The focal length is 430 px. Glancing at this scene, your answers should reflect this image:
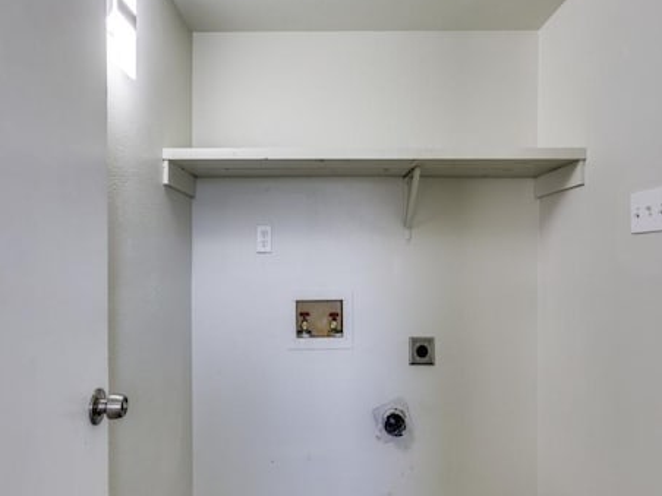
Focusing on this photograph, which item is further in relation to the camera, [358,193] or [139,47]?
[358,193]

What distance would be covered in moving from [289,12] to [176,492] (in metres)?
1.93

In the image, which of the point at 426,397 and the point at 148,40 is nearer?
the point at 148,40

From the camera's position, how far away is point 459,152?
1543 millimetres

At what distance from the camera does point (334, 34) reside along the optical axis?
6.19 feet

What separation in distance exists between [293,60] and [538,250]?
134 centimetres

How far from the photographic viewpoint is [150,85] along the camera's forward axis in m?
1.44

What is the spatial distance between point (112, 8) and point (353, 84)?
991 mm

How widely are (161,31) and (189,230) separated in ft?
2.46

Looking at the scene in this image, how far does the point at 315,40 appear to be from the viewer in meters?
1.89

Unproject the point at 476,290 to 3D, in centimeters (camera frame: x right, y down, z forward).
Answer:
(63, 19, 186)

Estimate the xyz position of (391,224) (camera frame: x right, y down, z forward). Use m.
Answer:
(0.26, -0.10, 1.87)

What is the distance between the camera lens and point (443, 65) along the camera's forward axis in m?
1.89

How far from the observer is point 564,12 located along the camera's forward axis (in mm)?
1691

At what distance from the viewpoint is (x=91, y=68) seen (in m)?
0.78

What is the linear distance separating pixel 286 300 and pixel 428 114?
1015mm

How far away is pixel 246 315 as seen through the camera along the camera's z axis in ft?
6.11

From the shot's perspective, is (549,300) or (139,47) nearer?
(139,47)

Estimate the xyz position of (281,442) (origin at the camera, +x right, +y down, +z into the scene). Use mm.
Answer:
(-214, 850, 1841)

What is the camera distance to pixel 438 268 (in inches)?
73.5

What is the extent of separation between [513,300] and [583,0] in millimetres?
1149
